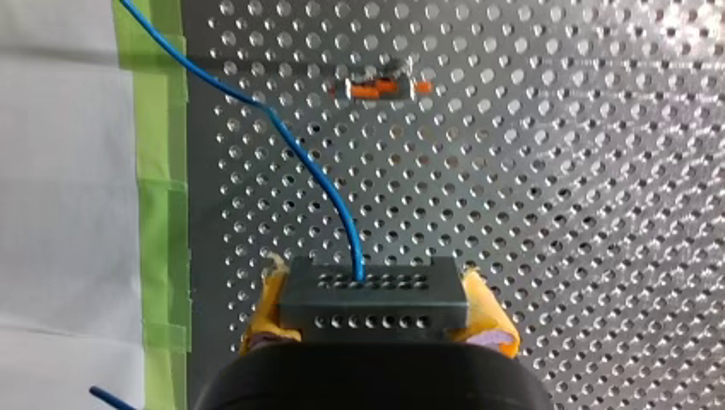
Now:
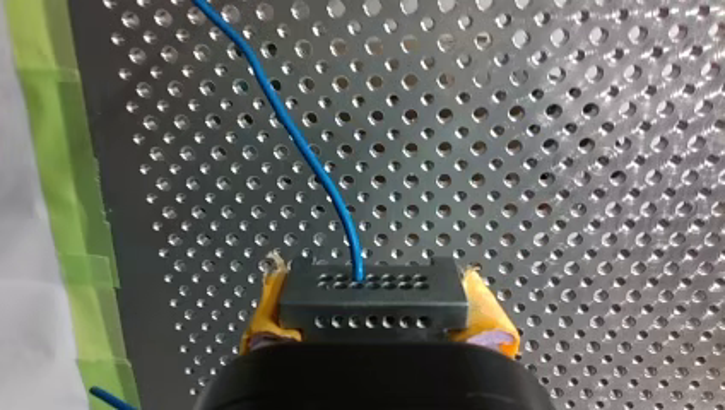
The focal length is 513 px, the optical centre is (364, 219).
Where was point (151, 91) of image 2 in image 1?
[243, 203]
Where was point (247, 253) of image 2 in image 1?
hidden
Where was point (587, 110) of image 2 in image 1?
[581, 245]
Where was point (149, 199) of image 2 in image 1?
[229, 284]
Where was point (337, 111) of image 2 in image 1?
[387, 231]
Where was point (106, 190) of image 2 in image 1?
[194, 274]
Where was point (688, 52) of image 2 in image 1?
[659, 211]
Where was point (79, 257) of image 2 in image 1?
[161, 325]
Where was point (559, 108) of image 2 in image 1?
[560, 243]
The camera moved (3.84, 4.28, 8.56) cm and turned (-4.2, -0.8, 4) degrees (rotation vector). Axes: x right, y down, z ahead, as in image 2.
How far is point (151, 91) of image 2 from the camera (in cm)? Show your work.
In image 1: (243, 203)
Lens distortion: small
Without the rotation = (243, 203) rotated by (4.2, 0.8, -4) degrees = (248, 174)
Parallax in x = 248 − 151 = 97 px
Pixels from centre = 248 − 364 = -116 px
Depth = (focal length × move right − pixels from centre × move ahead) ÷ parallax = (513 × 3.84 − (-116) × 8.56) ÷ 97 = (1969.92 − (-992.96)) ÷ 97 = 2962.88 ÷ 97 = 30.5 cm
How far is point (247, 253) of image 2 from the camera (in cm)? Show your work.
In image 1: hidden, so can't triangulate
Estimated depth ≈ 35.1 cm
